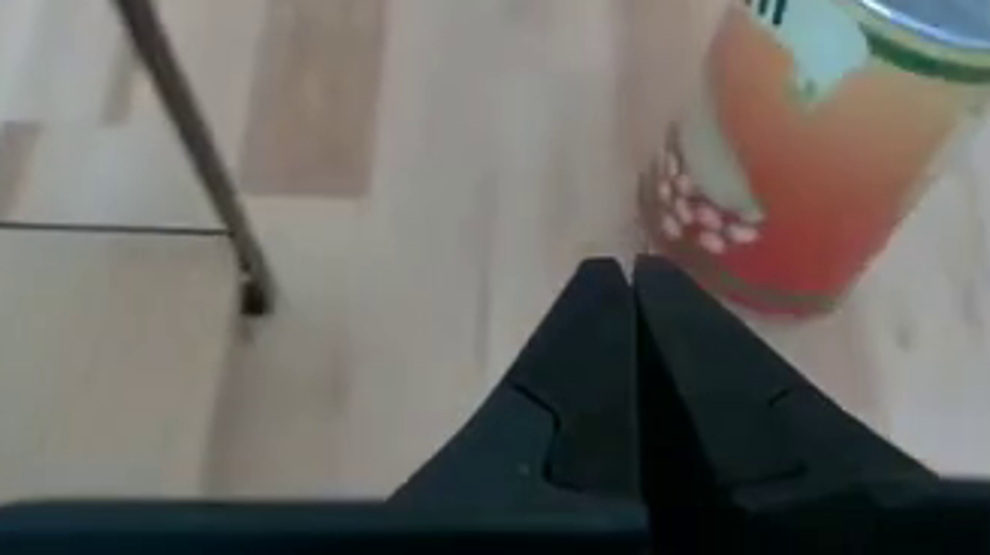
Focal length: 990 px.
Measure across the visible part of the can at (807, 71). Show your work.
Actual size ≈ 6.2 cm
Edge pixels: (729, 9), (933, 173)
Apparent size = sqrt((933 - 729)^2 + (173 - 9)^2) = 262 px
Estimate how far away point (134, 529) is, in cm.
3.4
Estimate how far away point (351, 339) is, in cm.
31.2
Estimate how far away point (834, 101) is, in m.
0.221
